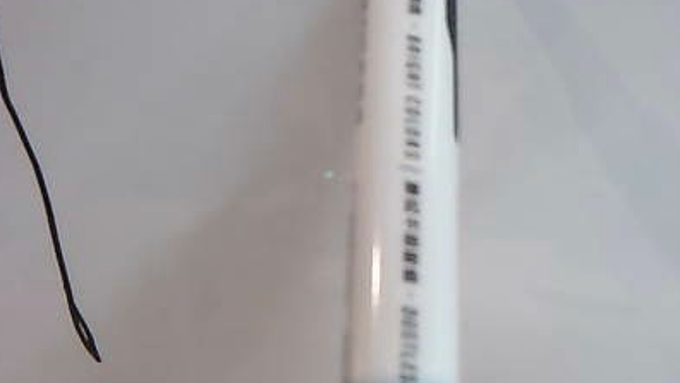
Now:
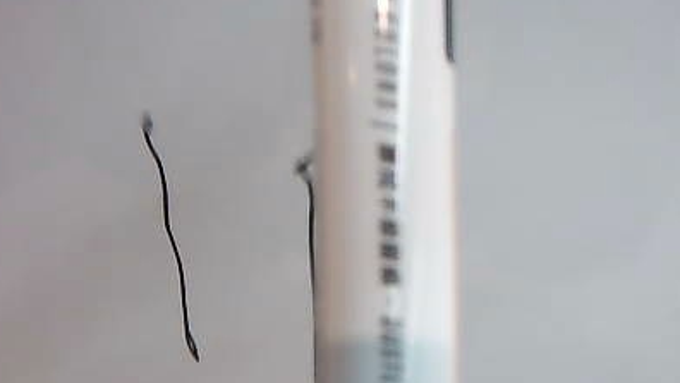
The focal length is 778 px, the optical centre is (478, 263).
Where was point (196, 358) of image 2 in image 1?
[97, 359]
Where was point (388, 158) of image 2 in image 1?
moved
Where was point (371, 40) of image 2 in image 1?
moved
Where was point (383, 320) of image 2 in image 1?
moved
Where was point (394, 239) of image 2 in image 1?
moved
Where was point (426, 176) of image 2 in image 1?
moved
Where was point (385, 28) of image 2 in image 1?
moved
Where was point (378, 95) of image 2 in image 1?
moved
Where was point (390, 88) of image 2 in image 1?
moved
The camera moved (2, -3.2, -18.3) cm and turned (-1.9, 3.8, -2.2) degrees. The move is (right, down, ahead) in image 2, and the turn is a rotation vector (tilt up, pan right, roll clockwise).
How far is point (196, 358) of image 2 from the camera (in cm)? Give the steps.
Match in image 1: (97, 359)
Lens distortion: small
With the camera's turn undone = (97, 359) rotated by (1.9, -3.8, 2.2) degrees = (29, 320)
Shift in x = 29 - 196 = -167 px
Pixels from centre = 29 - 478 = -449 px
Depth = (focal length * move right - pixels from centre * move ahead) / shift = (778 * 2 - (-449) * (-18.3)) / (-167) = (1556 - 8216.7) / (-167) = -6660.7 / (-167) = 39.9 cm
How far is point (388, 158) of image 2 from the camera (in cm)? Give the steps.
Match in image 1: it moved, so can't triangulate
Depth by eye ≈ 7.4 cm
